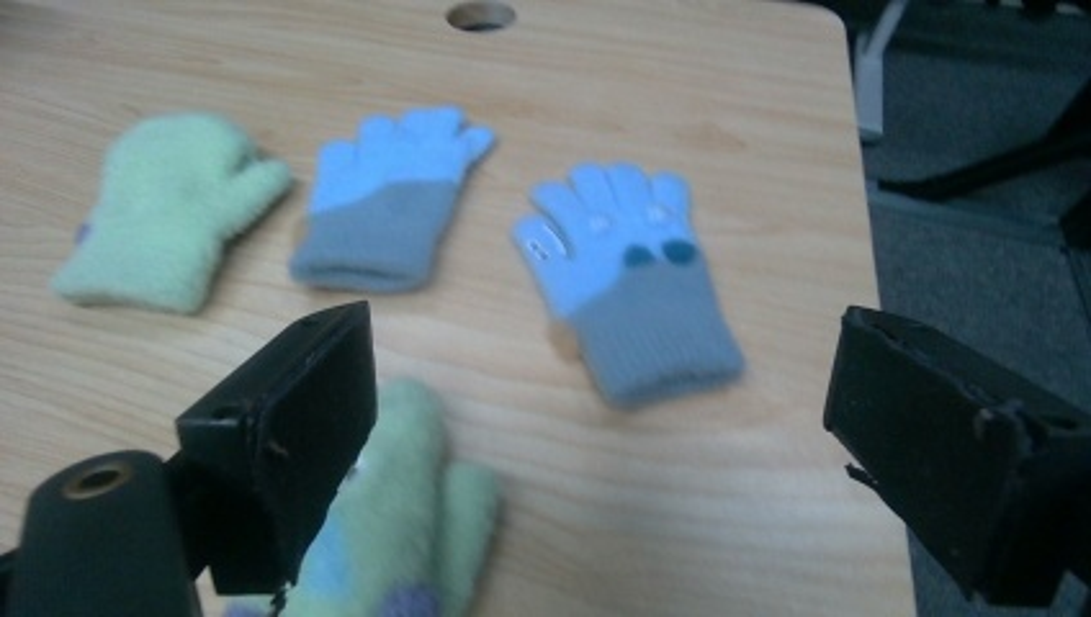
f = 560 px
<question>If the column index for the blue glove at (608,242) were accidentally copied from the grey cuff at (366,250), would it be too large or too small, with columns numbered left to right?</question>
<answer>Too small.</answer>
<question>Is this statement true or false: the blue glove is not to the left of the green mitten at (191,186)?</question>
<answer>True.</answer>
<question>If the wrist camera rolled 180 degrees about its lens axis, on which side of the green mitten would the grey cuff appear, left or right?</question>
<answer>Left.</answer>
